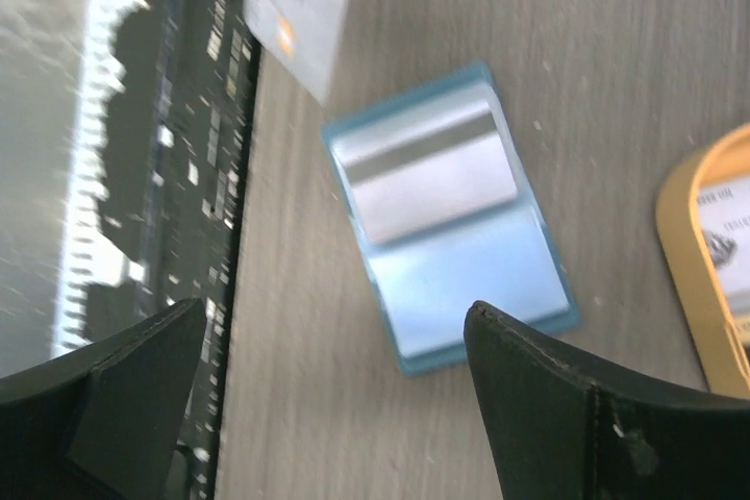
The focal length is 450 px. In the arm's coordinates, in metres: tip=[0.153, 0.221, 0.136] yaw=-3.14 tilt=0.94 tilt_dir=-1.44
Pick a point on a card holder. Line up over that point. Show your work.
Card holder: at (447, 221)
Where the gripper would land: (370, 296)
Gap right in the image ≈ 0.045 m
Gap up in the image ≈ 0.043 m
Image right, in the arm's axes = (cos(yaw), sin(yaw)) = (cos(-3.14), sin(-3.14)) = (-1.000, -0.002)
Image up, in the arm's axes = (-sin(yaw), cos(yaw)) = (0.002, -1.000)
Move = gap right * image right + gap up * image up = 0.045 * (-1.000, -0.002) + 0.043 * (0.002, -1.000) = (-0.045, -0.043) m
New position = tip + move = (0.153, 0.221) + (-0.045, -0.043) = (0.108, 0.178) m
Distance to move = sqrt((-0.045)^2 + (-0.043)^2) = 0.062 m
Lined up before the move (within 0.02 m)? 0.062 >= 0.02, so no
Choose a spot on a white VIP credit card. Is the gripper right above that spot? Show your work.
White VIP credit card: at (742, 203)
Where the gripper would land: (370, 296)
Gap right in the image ≈ 0.189 m
Gap up in the image ≈ 0.048 m
Image right, in the arm's axes = (cos(yaw), sin(yaw)) = (cos(-3.14), sin(-3.14)) = (-1.000, -0.002)
Image up, in the arm's axes = (-sin(yaw), cos(yaw)) = (0.002, -1.000)
Move = gap right * image right + gap up * image up = 0.189 * (-1.000, -0.002) + 0.048 * (0.002, -1.000) = (-0.189, -0.048) m
New position = tip + move = (0.153, 0.221) + (-0.189, -0.048) = (-0.036, 0.173) m
Distance to move = sqrt((-0.189)^2 + (-0.048)^2) = 0.195 m
Lined up (within 0.02 m)? 0.195 >= 0.02, so no
